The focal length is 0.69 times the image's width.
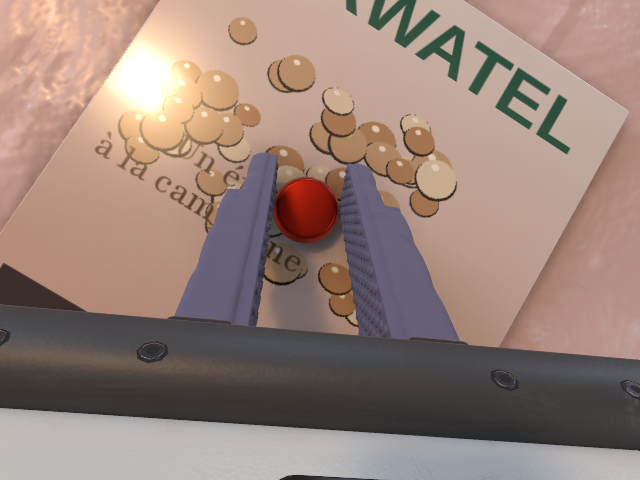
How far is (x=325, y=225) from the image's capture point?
0.678ft

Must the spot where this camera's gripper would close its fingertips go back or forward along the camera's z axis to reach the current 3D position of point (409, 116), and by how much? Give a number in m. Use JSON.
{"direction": "forward", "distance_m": 0.021}

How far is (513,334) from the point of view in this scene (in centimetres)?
23.8

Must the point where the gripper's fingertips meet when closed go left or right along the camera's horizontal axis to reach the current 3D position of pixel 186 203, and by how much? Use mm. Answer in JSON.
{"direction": "left", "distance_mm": 60}

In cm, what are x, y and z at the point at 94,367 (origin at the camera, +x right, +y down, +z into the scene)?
(-3.4, 1.9, 6.7)

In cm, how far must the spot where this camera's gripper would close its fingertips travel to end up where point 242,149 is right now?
4.0

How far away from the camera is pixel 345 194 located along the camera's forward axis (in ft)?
0.632

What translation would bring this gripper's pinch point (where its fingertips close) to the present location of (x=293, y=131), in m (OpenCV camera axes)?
(-0.008, -0.028, 0.015)

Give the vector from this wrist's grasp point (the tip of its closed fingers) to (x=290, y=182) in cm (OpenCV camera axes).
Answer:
(-0.9, 0.0, 0.1)

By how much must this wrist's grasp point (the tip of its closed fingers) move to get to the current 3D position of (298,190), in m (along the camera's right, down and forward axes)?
(-0.005, 0.003, 0.000)

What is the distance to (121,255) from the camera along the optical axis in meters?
0.211

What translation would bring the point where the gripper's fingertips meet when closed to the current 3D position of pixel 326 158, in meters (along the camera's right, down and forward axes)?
(0.008, -0.014, 0.016)

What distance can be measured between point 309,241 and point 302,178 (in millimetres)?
30

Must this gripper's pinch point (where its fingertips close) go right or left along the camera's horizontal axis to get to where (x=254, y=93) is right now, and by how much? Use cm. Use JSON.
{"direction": "left", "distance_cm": 2.8}

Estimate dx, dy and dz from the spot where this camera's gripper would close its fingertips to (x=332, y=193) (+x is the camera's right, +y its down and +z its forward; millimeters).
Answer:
(11, 5, 2)

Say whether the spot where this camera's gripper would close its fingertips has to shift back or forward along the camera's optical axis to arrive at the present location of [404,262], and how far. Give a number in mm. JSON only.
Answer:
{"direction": "back", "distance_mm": 79}

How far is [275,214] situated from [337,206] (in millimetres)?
29

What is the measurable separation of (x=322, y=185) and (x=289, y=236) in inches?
1.11

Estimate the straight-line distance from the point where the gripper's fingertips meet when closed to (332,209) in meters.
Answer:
0.016

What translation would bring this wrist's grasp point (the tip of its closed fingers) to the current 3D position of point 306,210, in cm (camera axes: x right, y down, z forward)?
(-0.1, 1.3, 0.0)
